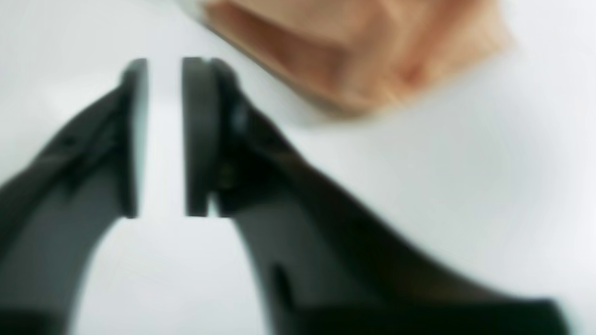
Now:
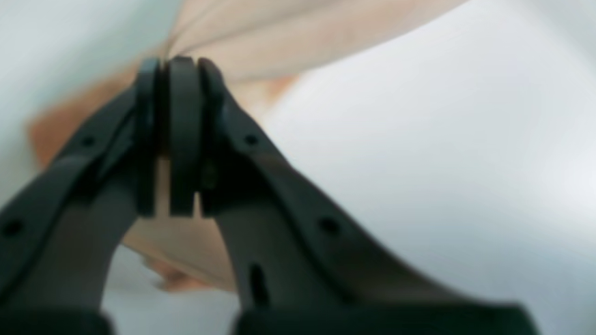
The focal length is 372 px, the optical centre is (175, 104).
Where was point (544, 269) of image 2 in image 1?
out of view
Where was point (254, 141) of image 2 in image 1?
on the gripper
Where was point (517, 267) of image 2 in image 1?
out of view
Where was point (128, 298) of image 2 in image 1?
out of view
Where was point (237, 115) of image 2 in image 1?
on the gripper
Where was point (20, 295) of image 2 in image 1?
on the gripper
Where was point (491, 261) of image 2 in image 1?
out of view
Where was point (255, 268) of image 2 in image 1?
on the gripper
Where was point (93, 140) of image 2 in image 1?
on the gripper
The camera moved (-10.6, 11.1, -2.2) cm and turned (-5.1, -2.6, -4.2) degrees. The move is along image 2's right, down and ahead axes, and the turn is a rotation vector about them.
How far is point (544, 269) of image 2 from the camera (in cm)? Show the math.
In image 1: out of view, so can't triangulate
Depth ≈ 20.6 cm
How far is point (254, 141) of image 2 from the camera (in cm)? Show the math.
In image 1: it moves with the camera, so can't triangulate
Depth ≈ 8.8 cm
